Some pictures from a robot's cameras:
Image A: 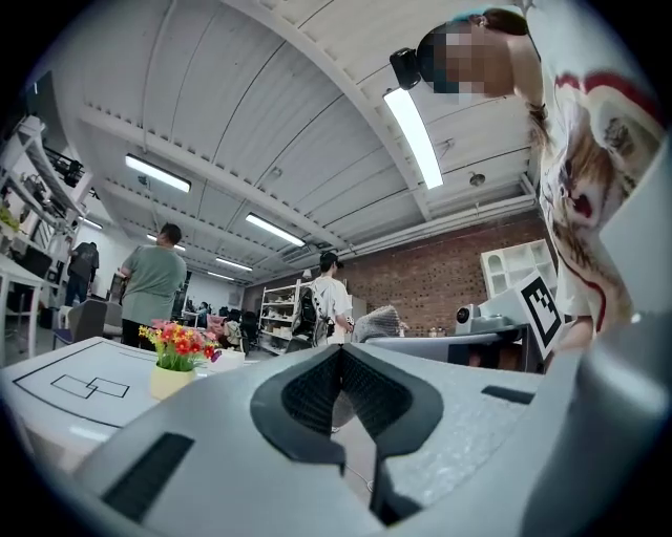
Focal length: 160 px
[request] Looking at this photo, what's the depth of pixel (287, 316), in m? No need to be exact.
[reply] 4.1 metres.
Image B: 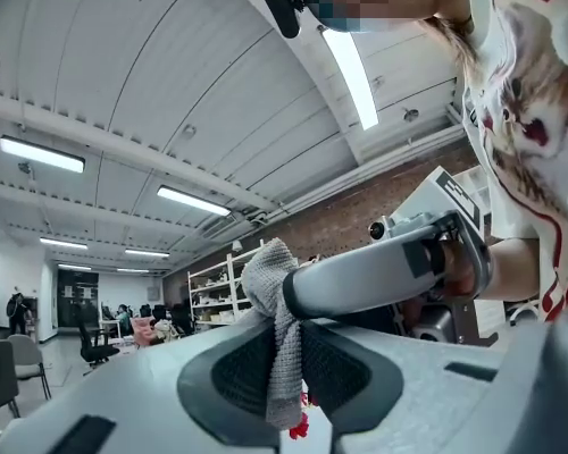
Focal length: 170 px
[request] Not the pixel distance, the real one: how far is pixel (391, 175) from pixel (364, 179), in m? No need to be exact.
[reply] 0.5 metres.
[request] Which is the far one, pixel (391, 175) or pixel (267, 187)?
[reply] Pixel (267, 187).
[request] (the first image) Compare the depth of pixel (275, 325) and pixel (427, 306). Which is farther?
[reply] Pixel (275, 325).
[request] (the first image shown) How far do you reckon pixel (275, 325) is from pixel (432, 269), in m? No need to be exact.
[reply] 4.2 metres.
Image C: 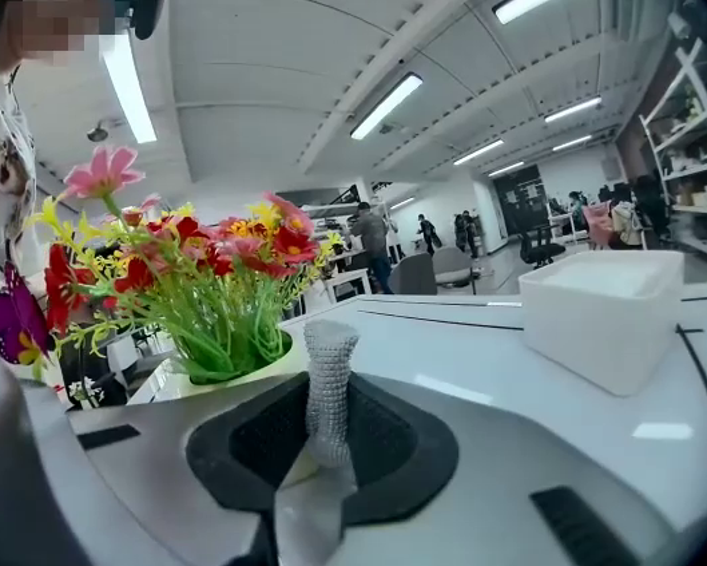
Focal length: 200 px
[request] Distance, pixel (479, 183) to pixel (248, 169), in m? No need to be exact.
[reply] 5.7 metres.
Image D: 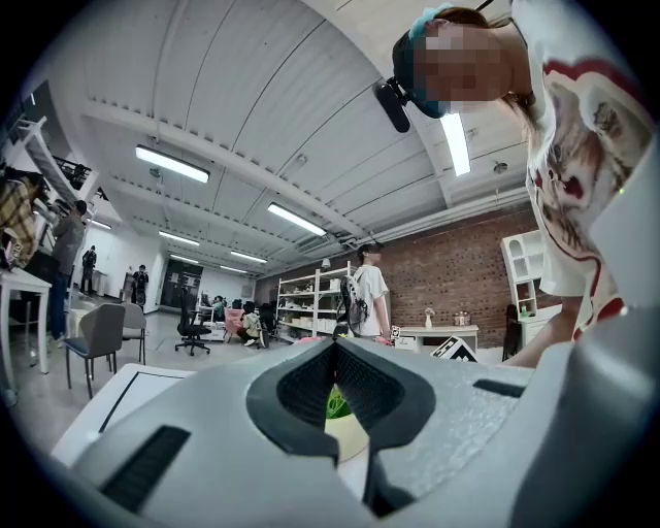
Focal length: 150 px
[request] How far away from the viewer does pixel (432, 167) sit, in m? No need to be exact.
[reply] 1.9 metres.
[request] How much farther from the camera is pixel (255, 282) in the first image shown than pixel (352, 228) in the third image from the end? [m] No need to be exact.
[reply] 2.9 metres.
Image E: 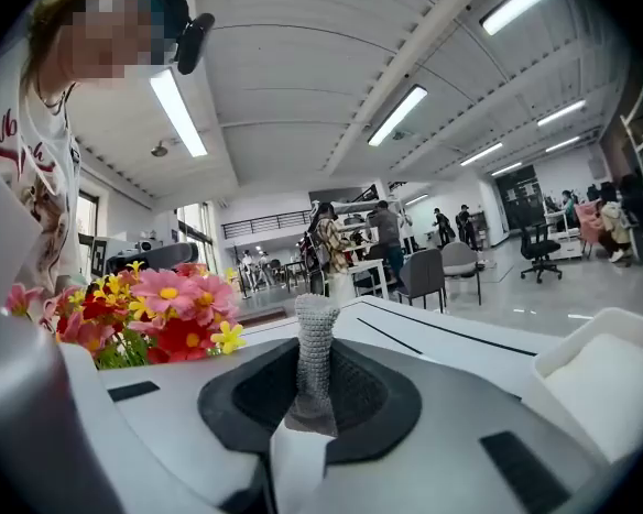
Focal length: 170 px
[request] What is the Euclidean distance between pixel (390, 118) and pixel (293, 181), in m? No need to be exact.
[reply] 2.4 metres.
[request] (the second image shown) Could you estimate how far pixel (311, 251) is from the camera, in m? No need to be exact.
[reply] 3.2 metres.
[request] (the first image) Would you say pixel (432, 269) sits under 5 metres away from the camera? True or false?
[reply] True.
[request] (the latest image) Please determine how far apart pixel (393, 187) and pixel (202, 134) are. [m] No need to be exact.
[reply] 4.7 metres.
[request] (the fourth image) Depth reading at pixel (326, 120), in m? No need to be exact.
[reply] 1.4 metres.
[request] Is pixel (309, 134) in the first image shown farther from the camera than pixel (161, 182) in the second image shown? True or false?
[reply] False.
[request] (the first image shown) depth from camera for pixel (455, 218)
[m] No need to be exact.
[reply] 2.2 metres.
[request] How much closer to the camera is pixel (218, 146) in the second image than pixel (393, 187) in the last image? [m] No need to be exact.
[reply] 2.4 metres.
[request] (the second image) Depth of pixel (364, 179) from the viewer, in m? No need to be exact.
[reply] 2.8 metres.
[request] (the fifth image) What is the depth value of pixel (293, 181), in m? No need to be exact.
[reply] 3.5 metres.
